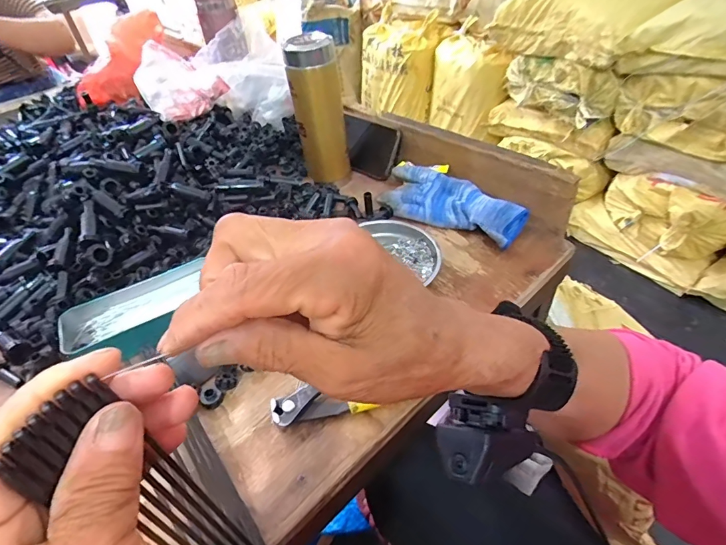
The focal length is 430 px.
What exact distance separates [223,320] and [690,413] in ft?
0.898

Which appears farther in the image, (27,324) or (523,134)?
(523,134)

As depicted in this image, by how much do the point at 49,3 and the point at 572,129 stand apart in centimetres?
240.6

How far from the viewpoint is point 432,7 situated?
68.97 inches

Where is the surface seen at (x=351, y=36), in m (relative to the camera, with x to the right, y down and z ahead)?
(-0.059, -1.185, 2.138)

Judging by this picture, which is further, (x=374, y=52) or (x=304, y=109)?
(x=374, y=52)

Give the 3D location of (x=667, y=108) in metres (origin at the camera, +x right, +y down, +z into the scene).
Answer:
(1.003, -0.540, 1.401)

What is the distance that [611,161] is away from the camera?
1.587 meters

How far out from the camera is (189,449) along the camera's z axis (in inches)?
13.11

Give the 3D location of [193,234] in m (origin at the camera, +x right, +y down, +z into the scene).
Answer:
(-0.207, -0.047, 0.518)

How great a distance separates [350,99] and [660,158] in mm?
1496

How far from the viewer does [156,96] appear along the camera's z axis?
0.659 metres

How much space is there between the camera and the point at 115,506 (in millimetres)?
134

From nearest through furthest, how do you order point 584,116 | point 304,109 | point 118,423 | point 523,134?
point 118,423, point 304,109, point 584,116, point 523,134

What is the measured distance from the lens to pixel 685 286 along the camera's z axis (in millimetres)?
1542

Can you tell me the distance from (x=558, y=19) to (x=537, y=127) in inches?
18.05

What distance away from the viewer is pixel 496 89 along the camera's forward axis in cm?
164.6

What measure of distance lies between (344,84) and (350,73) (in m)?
0.070

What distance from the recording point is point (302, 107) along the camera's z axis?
55.1cm

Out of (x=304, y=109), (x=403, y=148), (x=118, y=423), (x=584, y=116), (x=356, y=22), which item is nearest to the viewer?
(x=118, y=423)

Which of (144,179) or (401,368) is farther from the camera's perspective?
(144,179)

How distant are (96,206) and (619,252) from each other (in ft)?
5.680

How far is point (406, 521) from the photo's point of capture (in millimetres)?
437
